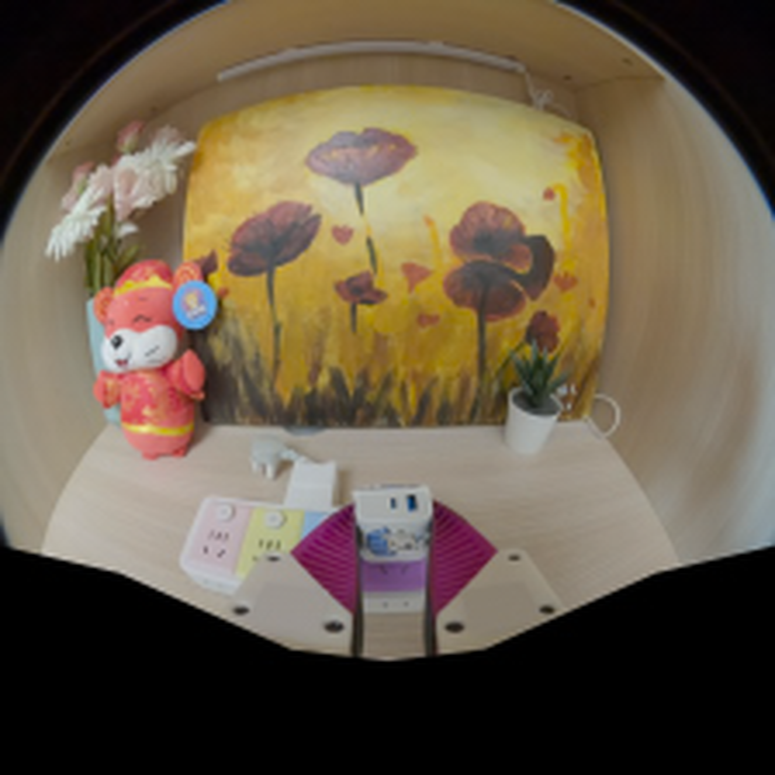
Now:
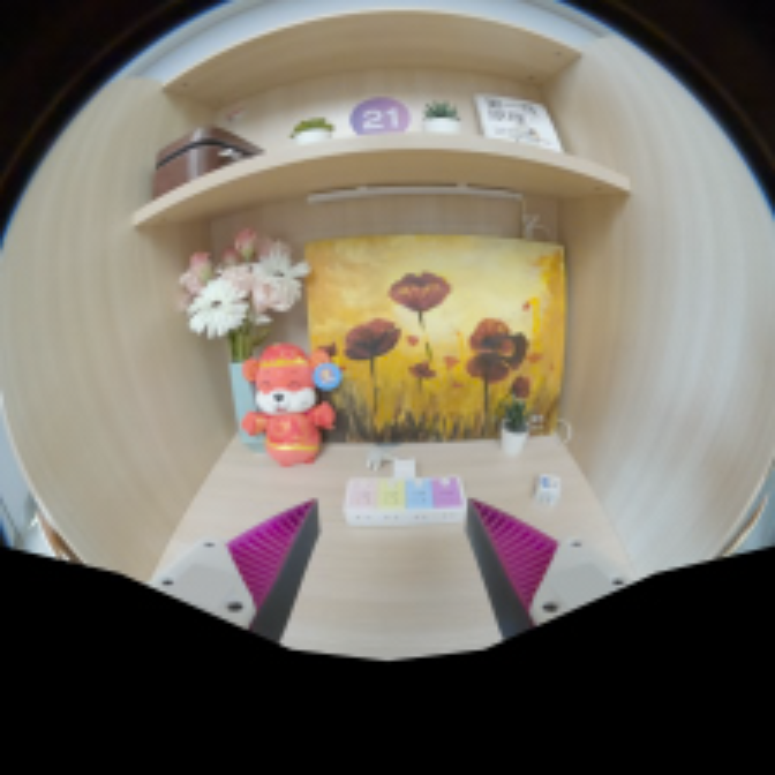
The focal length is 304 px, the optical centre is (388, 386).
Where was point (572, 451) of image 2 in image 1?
[620, 448]
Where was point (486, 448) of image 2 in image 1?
[478, 441]
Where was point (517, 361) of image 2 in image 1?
[537, 283]
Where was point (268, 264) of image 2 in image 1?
[147, 156]
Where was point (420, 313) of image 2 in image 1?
[358, 188]
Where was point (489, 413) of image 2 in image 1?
[487, 377]
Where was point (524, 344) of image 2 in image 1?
[548, 255]
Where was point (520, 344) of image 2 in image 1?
[542, 254]
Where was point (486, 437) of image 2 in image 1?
[479, 422]
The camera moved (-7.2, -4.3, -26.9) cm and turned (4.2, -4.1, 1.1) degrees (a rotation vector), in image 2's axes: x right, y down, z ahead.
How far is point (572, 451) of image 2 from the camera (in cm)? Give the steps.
Same point in image 1: (620, 448)
Lens distortion: too large to triangulate
Estimated depth ~ 52.1 cm
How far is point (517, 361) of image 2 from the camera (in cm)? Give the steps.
Same point in image 1: (537, 283)
Lens distortion: too large to triangulate
Estimated depth ~ 54.5 cm
